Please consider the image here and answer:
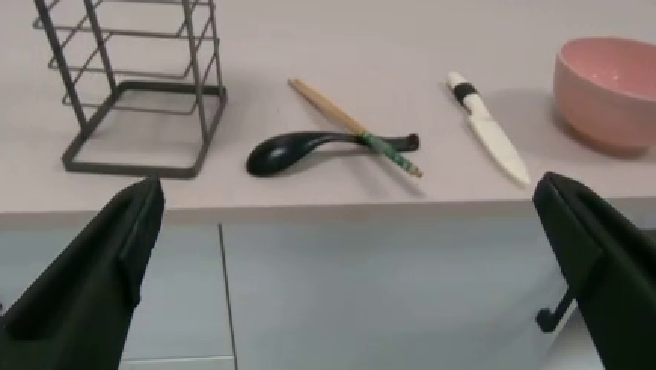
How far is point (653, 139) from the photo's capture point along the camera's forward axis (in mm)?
466

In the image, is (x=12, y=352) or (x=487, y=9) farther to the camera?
(x=487, y=9)

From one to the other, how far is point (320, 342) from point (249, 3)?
1.746 feet

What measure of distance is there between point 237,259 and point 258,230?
4.1 centimetres

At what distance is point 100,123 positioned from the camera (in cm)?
48.3

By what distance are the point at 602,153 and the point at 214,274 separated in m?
0.395

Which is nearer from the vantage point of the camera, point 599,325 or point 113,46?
point 599,325

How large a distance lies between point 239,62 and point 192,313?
0.306 m

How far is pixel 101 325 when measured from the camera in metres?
0.088

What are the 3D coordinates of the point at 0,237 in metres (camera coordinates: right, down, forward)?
(-0.277, 0.044, 0.408)

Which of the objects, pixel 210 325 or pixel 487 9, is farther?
pixel 487 9

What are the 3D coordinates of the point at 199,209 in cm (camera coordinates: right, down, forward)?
(-10.3, 1.9, 39.4)

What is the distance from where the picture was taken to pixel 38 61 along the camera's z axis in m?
0.586

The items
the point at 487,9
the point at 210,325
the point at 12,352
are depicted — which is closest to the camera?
the point at 12,352

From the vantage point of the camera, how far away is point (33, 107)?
50.1 cm

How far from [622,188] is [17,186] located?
523 mm

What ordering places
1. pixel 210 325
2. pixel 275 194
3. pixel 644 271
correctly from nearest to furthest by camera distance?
pixel 644 271 < pixel 275 194 < pixel 210 325

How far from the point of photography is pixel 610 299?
0.099 metres

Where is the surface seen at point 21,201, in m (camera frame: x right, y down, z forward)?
(-0.246, 0.013, 0.391)

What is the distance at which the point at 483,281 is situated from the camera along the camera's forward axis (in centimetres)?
50.7

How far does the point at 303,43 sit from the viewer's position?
0.675 m

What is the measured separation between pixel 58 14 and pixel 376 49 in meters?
0.444

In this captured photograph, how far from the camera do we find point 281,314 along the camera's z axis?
50.4 centimetres
